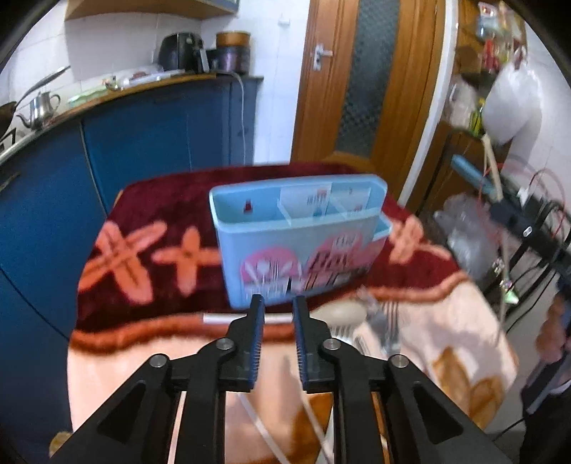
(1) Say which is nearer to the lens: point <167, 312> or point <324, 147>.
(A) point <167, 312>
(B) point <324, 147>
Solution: A
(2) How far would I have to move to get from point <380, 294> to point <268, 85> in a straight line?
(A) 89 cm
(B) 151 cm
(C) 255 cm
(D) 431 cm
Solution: B
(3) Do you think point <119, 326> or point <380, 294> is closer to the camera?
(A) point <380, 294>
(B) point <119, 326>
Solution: B
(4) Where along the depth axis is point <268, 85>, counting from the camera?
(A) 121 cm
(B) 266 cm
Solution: A
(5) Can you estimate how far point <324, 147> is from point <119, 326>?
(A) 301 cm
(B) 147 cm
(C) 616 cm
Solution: B
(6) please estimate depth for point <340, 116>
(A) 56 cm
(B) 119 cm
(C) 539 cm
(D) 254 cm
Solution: B
